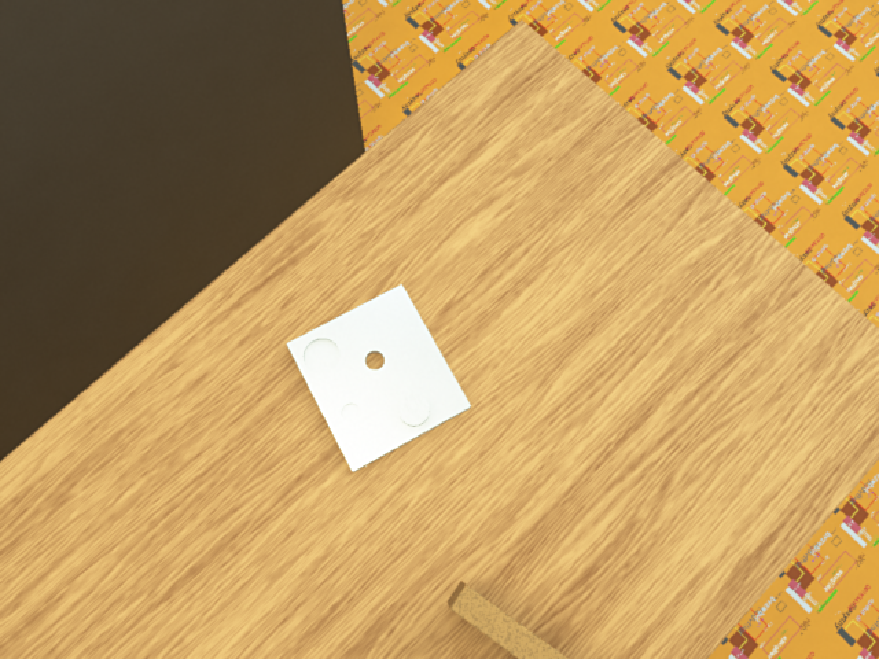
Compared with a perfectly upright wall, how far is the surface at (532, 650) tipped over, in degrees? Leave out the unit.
90
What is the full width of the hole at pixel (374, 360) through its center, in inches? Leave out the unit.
0.7
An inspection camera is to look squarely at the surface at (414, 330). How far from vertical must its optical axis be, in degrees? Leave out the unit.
0
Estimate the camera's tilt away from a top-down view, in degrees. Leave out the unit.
16
